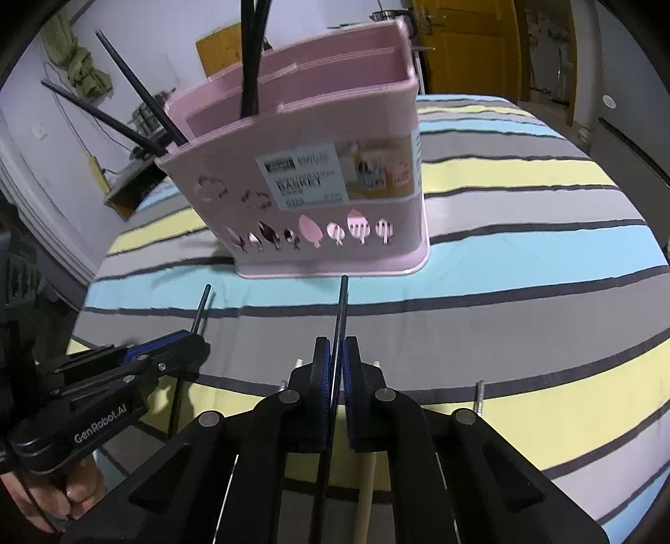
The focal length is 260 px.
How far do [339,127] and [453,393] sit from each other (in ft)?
0.422

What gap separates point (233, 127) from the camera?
0.300ft

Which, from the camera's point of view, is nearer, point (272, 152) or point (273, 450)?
point (273, 450)

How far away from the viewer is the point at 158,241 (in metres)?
0.272

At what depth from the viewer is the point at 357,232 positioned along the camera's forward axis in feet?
0.457

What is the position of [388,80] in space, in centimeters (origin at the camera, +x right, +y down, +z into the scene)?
(2.7, -10.0, 9.7)

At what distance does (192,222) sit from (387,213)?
9.51 inches

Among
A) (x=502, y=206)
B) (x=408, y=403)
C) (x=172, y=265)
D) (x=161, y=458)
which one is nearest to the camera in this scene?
(x=161, y=458)

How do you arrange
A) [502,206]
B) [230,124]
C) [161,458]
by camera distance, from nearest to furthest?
[161,458] < [230,124] < [502,206]

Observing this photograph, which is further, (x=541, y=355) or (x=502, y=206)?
(x=502, y=206)

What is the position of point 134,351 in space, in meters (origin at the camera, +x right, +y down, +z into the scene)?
(-0.125, 0.044, 0.122)

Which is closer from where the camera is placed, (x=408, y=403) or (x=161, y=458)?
(x=161, y=458)

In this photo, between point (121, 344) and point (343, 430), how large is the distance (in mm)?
235

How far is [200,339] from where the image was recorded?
15.4cm

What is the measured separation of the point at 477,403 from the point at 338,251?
0.115m

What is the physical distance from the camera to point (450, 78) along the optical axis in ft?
3.343

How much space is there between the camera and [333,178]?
0.111 meters

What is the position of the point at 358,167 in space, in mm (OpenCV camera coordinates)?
(11, -49, 103)

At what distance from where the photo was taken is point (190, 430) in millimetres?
58

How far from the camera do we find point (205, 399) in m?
0.139

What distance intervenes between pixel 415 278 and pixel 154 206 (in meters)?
0.429

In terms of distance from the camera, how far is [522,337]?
108 mm

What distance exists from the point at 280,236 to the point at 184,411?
0.135 meters
